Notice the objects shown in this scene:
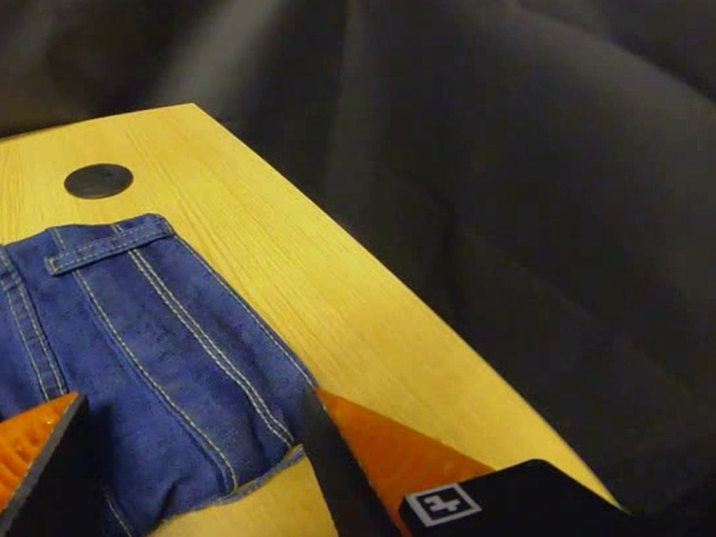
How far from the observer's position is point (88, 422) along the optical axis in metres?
0.120

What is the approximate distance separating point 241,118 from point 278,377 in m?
0.423

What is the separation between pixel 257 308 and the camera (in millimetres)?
210

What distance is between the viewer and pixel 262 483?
142mm

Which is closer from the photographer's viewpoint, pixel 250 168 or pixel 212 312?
pixel 212 312

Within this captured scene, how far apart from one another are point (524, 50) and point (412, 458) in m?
0.528

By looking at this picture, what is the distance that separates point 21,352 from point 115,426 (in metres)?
0.064

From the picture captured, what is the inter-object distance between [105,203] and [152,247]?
0.229ft

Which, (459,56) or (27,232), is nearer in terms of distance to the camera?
(27,232)

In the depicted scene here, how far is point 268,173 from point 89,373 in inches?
8.87

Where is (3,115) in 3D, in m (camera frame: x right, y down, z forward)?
(-0.332, -0.169, 0.275)

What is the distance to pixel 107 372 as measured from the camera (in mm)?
153

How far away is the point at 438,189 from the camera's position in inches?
23.92

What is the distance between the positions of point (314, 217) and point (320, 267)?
0.056 meters

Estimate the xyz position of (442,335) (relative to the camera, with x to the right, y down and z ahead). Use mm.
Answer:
(49, 42, 232)

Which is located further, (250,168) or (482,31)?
(482,31)

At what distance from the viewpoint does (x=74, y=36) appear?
28.4cm

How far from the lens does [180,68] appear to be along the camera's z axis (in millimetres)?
387

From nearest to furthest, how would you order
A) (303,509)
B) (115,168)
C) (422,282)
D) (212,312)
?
(303,509) < (212,312) < (115,168) < (422,282)

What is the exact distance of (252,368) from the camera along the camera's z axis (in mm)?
177

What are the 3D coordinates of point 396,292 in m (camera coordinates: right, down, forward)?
(0.023, 0.016, 0.247)

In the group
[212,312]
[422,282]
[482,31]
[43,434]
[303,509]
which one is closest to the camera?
[43,434]

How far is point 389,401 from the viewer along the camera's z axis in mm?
190
